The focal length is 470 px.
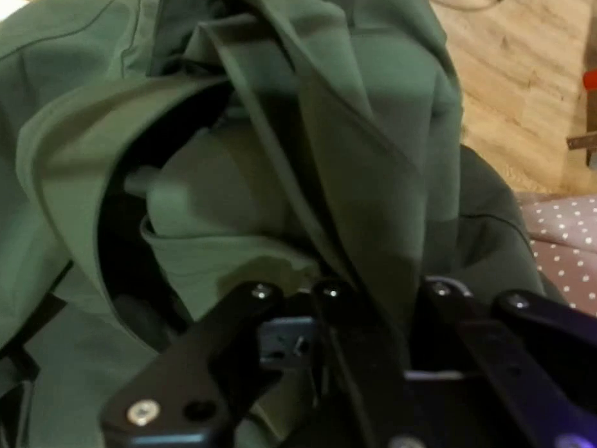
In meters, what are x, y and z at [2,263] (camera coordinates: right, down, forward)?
(-0.141, 0.019, 0.224)

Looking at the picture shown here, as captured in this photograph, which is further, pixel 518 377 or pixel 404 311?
pixel 404 311

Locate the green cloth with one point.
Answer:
[264, 180]

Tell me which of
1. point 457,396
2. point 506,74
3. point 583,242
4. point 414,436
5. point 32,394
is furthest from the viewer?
point 506,74

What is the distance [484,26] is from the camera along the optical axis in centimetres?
126.2

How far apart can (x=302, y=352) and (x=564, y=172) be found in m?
1.57

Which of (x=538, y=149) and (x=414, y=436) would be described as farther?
(x=538, y=149)

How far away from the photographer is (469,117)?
123.6 centimetres

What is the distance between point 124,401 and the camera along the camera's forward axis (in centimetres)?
8.7

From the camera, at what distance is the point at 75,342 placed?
31.0 cm

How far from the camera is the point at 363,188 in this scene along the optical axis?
0.13m

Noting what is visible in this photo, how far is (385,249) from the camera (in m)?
0.13

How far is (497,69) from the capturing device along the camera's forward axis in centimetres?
129.0

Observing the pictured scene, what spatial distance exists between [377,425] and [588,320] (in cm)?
7.2

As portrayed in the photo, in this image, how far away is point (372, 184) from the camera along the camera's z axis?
12.9 cm

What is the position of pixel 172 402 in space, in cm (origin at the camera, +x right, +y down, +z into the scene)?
(-2.3, 3.3, 8.7)

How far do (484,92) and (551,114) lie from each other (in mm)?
298

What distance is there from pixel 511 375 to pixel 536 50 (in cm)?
152.6
